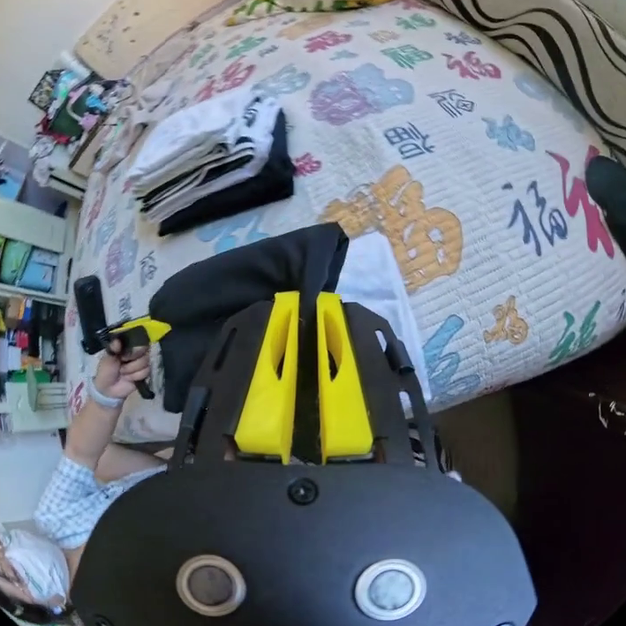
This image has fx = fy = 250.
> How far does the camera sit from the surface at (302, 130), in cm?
38.6 centimeters
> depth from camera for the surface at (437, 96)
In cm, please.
30.9 centimeters
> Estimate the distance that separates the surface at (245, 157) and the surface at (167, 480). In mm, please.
399 millimeters
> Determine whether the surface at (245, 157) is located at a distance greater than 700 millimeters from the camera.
No
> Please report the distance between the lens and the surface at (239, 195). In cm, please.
37.3 centimeters
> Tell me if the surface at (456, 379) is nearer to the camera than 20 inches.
Yes
